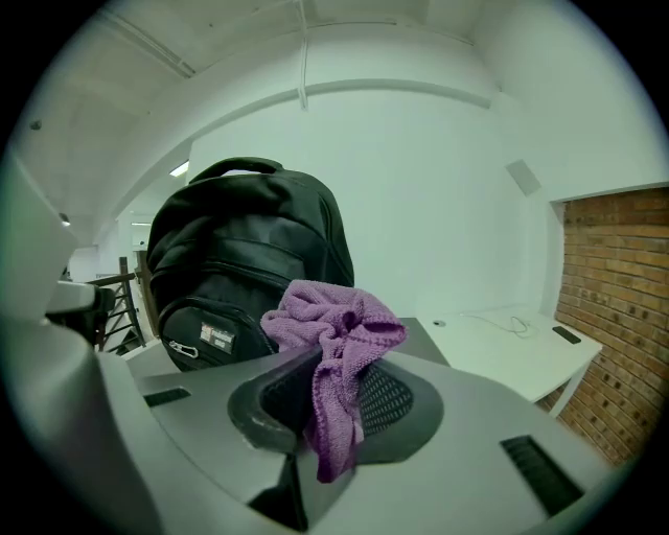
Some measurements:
Input: Need depth of the cloth at (336, 324) from the camera. Say it as you would aloud.
Output: Eleven centimetres
Input: Check: point (417, 307) nearer than 40 centimetres to camera? (yes/no)
Output: No
Input: Depth order question: does point (220, 352) come after point (283, 362) going away from the camera? (yes/no)
Output: Yes
Input: point (376, 345) further than 20 centimetres from cam
(yes/no)
Output: No
Input: is point (238, 150) further away than 30 centimetres from cam
(yes/no)
Output: Yes
Input: Of point (218, 302) and point (414, 188), which sits deeper in the scene?
Output: Point (414, 188)
Input: What's the straight distance from point (238, 150) over to the cloth at (336, 324)? Say it as you would aloud.
Output: One hundred nineteen centimetres
Input: How far apart, point to point, are point (220, 352) and point (283, 362)? Say it as you would aloud.
Output: Fourteen centimetres
